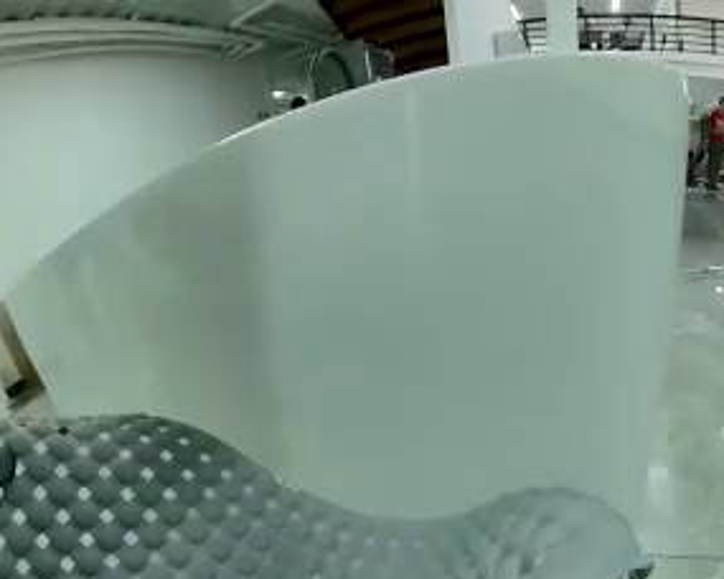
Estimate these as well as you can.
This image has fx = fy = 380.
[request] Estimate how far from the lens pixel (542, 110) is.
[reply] roughly 23.2cm
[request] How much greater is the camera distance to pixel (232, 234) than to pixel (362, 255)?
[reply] roughly 6.9cm
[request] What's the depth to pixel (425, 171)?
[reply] roughly 28.6cm
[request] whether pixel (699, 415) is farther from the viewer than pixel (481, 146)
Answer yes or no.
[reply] yes
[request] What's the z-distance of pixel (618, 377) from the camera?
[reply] roughly 25.8cm
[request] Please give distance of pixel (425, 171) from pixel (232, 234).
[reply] roughly 20.7cm
